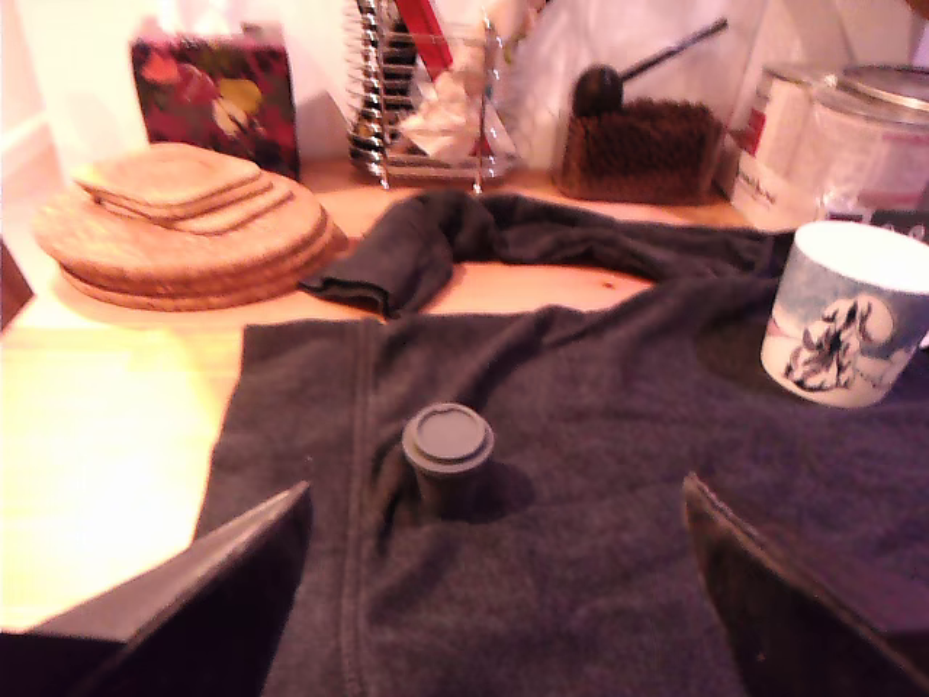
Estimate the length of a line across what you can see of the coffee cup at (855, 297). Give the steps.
True size ~ 11.2 cm
Edge pixels: (825, 404), (876, 226)
Size in pixels = sqrt((876 - 825)**2 + (404 - 226)**2) = 185 px
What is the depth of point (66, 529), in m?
0.267
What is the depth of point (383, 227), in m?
0.445
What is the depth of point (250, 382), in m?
0.342
